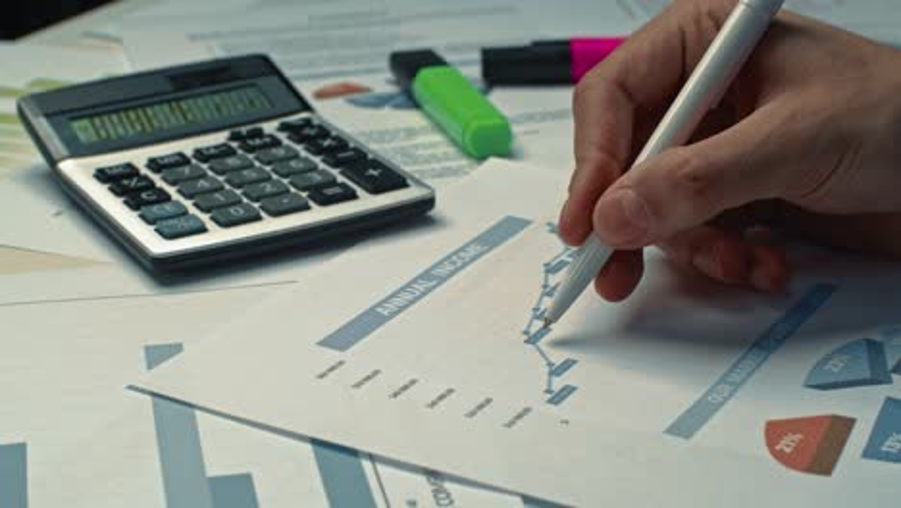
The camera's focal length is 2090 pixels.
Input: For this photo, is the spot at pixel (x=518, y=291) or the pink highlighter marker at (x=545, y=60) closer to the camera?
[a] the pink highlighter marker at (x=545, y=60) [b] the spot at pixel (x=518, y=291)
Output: b
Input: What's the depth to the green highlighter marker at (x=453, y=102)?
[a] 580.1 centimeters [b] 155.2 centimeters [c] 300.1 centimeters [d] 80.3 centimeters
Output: d
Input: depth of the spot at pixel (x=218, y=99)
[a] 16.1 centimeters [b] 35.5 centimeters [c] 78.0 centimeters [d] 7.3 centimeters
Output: c
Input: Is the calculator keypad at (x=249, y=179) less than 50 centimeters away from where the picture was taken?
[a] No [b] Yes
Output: a
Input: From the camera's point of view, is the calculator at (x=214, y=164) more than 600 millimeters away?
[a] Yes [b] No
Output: a
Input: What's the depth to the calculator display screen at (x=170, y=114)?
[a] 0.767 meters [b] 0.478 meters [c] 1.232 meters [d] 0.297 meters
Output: a
